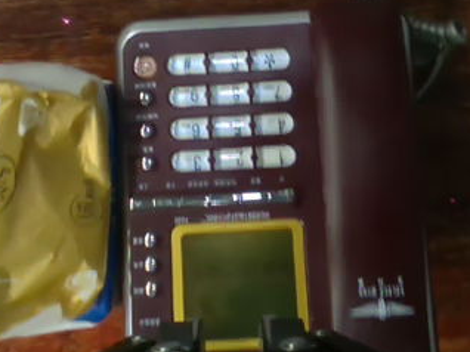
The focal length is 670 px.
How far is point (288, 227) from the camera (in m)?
0.362
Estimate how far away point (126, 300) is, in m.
0.362
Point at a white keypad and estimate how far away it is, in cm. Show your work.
Pixel: (271, 59)
Edge pixels: (251, 59), (288, 59)
Size in the image = 288 - 251 = 37 px
Physical size ≈ 2.0 cm
Distance = focal length · physical size / size in the image = 670 · 2.0 / 37 = 36.2 cm
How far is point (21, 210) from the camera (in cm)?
33.1
